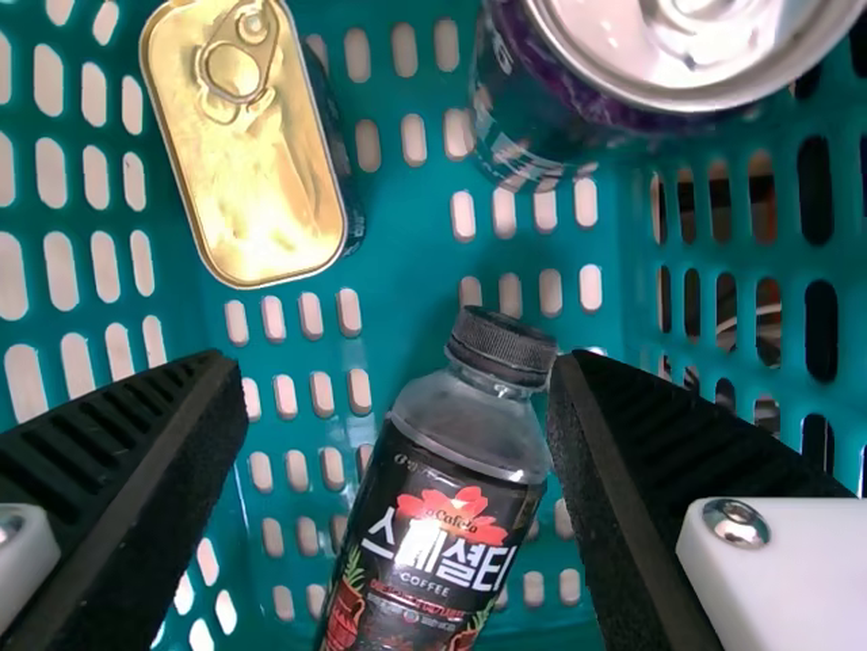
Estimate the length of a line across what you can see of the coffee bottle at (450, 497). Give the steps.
True span ≈ 6.0 cm
Endpoints: (369, 467), (528, 526)
Apparent span = √((528 − 369)² + (526 − 467)²) = 170 px
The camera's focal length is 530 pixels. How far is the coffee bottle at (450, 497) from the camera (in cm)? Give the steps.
Distance = focal length × true span / apparent span = 530 × 6.0 / 170 = 18.7 cm
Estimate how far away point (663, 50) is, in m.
0.081
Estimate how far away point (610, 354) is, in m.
0.241
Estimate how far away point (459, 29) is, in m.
0.220
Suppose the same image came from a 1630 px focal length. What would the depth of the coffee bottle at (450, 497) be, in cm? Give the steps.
Distance = focal length × true span / apparent span = 1630 × 6.0 / 170 = 57.5 cm
